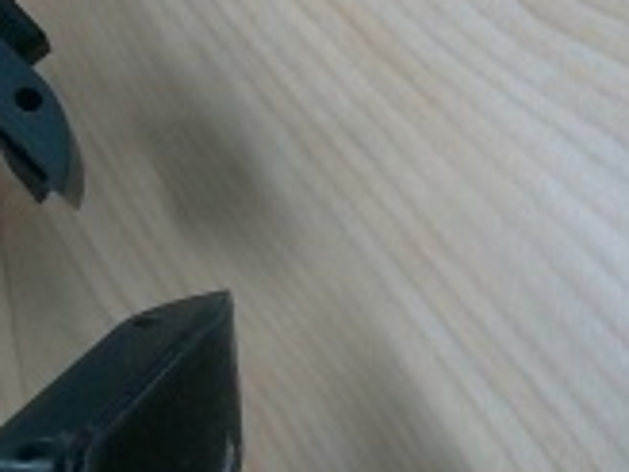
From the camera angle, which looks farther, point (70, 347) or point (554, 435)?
point (70, 347)

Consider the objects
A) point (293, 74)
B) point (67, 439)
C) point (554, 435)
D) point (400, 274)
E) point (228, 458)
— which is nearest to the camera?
point (67, 439)

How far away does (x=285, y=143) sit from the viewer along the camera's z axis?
0.17 m

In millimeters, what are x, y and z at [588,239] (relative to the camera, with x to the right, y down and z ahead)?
(45, 0, 132)

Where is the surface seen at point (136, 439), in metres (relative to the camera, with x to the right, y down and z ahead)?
(-0.013, 0.016, 0.066)

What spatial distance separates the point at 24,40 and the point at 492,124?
0.252 ft

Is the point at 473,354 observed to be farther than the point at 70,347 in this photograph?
No

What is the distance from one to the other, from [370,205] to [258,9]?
68 millimetres

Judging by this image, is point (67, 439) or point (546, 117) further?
point (546, 117)

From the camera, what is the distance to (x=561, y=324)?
12.4 centimetres

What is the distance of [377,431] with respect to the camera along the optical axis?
0.409ft

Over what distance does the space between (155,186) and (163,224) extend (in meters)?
0.01

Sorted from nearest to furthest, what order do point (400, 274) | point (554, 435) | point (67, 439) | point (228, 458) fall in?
point (67, 439) → point (228, 458) → point (554, 435) → point (400, 274)

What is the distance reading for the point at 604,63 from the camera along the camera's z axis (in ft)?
0.50

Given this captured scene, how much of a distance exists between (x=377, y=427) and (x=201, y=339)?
5.5cm

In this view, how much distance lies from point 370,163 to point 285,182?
1.7cm

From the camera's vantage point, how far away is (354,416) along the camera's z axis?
12.8 centimetres

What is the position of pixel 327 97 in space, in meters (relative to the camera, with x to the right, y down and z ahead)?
(0.004, -0.028, 0.173)

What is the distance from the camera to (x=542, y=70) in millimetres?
158

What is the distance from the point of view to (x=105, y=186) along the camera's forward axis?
0.18 metres

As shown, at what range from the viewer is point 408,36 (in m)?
0.18

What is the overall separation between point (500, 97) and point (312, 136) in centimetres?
3.7

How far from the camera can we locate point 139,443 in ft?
0.22
